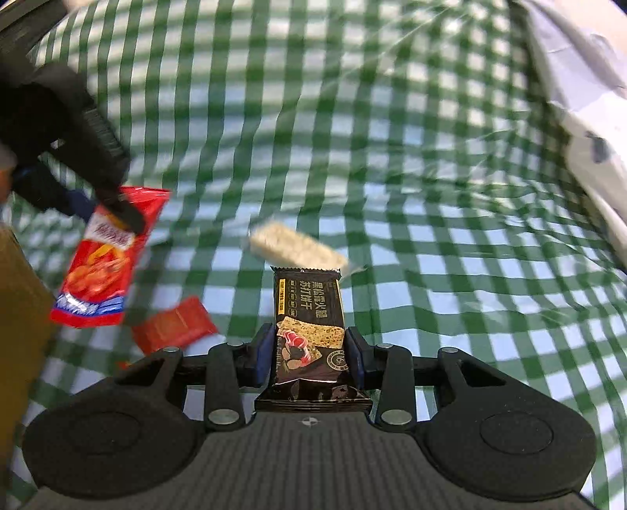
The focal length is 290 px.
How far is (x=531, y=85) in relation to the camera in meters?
0.385

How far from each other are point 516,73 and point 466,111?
174 mm

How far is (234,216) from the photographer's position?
382mm

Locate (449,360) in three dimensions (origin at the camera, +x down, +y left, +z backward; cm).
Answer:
(3.1, -4.3, -8.1)

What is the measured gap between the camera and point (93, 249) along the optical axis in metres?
0.172

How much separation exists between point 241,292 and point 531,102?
2.076 ft

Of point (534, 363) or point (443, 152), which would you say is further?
point (443, 152)

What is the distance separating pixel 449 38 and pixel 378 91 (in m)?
0.183

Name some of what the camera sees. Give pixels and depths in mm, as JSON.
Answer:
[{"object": "small red sachet", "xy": [174, 323], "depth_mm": 256}, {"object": "red packet", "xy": [105, 267], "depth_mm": 170}, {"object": "black cracker packet", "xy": [309, 325], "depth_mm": 143}]

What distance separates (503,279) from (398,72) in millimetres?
349

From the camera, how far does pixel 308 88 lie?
0.394 m

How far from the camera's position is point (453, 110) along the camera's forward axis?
0.411 meters

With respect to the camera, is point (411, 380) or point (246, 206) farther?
point (246, 206)

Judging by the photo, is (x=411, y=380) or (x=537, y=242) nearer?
(x=411, y=380)

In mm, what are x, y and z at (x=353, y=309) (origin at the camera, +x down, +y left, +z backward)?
(45, -41, -276)

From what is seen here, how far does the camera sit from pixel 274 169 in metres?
0.430

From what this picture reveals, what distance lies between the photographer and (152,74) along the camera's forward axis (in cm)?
36.6

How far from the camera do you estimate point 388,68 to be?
0.383 metres
